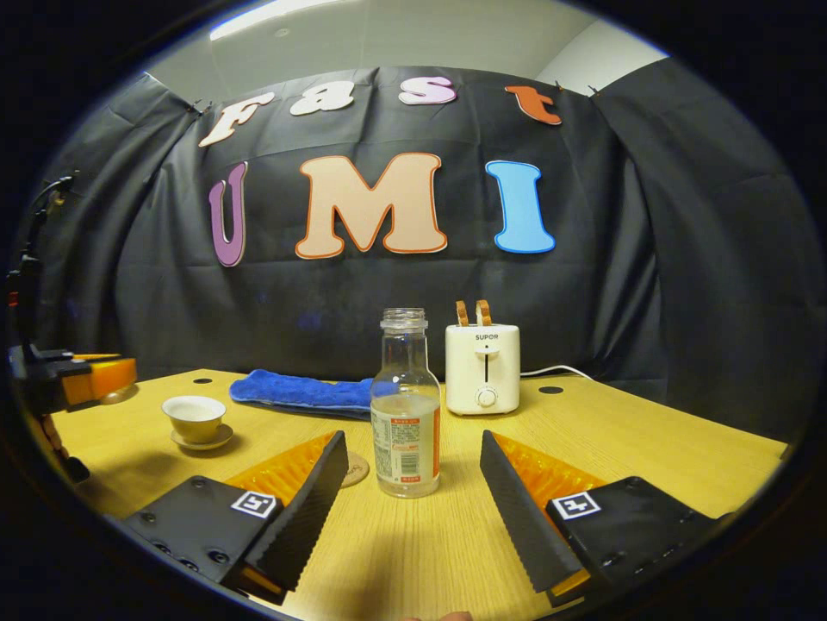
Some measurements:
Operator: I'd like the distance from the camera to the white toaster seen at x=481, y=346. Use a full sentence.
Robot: From the viewpoint of this photo, the white toaster seen at x=481, y=346 is 43.0cm away.
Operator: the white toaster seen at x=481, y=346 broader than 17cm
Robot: No.
